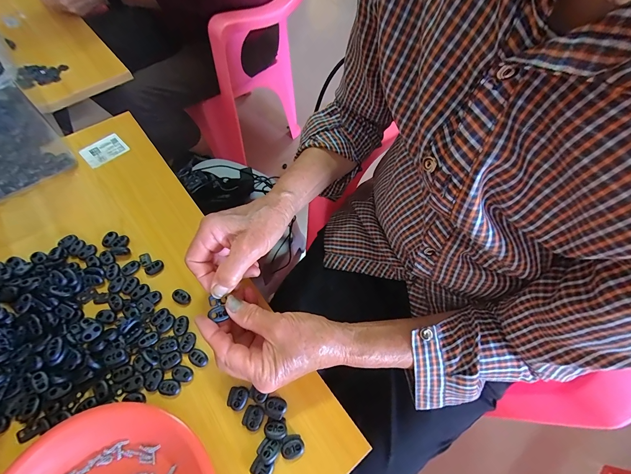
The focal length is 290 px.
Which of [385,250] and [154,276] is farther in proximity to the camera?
[385,250]

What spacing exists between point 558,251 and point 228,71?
74.8 centimetres

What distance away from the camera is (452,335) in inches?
11.96

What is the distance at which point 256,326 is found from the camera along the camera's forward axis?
0.274 metres

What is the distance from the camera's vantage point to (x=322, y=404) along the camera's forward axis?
0.303m

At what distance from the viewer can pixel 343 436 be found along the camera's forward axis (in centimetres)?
29.2

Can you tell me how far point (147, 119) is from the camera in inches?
25.39

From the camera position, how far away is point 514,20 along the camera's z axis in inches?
6.20

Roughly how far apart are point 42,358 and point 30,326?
0.040 m

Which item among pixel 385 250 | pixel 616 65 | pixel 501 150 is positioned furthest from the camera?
pixel 385 250

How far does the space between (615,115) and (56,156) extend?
59.9 centimetres

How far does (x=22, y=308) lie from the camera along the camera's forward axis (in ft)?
1.033

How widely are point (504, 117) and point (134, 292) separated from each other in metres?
0.395

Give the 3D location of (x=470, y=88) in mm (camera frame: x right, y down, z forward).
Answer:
(105, -100, 195)

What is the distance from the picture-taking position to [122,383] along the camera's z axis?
29.8cm

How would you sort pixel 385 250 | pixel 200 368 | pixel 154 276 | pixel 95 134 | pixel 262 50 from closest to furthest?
pixel 200 368, pixel 154 276, pixel 385 250, pixel 95 134, pixel 262 50

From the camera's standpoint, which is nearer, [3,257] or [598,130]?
[598,130]

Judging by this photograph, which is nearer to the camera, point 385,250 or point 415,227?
point 415,227

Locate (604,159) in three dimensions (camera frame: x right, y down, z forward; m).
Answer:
(0.160, -0.043, 0.160)

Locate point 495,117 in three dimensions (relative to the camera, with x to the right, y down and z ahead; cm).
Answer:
(11.4, -7.6, 18.4)

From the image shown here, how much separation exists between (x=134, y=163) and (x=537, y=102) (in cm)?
49.0

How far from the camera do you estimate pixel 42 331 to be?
0.306 meters

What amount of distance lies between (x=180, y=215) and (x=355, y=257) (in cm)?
25.3
